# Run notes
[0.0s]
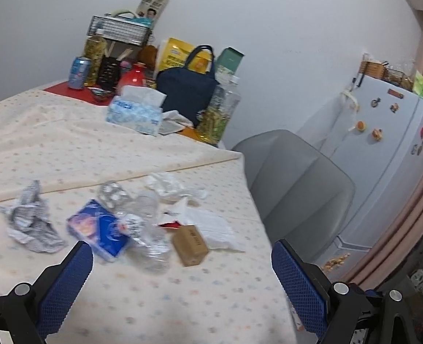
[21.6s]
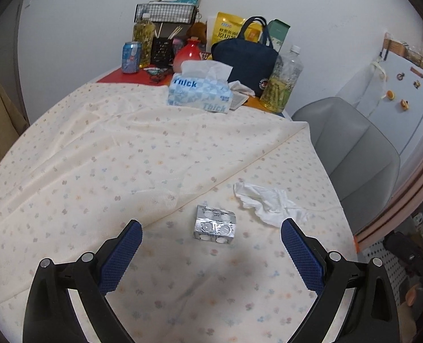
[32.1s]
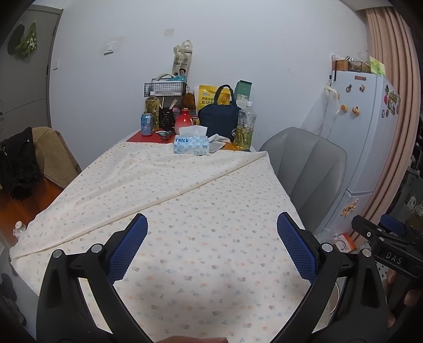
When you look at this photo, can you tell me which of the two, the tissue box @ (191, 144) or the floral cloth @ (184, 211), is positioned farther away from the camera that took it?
tissue box
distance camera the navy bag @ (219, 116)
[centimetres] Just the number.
78.0
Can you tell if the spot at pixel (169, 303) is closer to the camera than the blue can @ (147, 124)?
Yes
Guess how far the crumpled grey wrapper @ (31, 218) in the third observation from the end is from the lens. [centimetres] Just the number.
16.0
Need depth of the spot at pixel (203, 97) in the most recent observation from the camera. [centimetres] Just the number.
89.7
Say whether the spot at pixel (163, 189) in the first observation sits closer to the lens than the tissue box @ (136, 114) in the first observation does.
Yes
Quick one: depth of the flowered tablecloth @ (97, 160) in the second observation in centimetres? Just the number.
20.8
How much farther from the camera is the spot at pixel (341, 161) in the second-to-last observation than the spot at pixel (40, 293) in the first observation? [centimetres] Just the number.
45.3
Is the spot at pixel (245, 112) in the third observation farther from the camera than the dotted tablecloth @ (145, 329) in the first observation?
Yes
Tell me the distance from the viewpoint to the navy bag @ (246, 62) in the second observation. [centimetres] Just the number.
47.2
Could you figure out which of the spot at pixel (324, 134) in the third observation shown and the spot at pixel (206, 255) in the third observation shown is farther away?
spot at pixel (324, 134) in the third observation shown
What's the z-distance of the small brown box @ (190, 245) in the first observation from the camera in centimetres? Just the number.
26.2
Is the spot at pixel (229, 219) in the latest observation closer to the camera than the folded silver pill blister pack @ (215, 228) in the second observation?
No
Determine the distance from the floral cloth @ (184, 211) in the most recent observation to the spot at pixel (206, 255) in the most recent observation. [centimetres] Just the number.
12.6
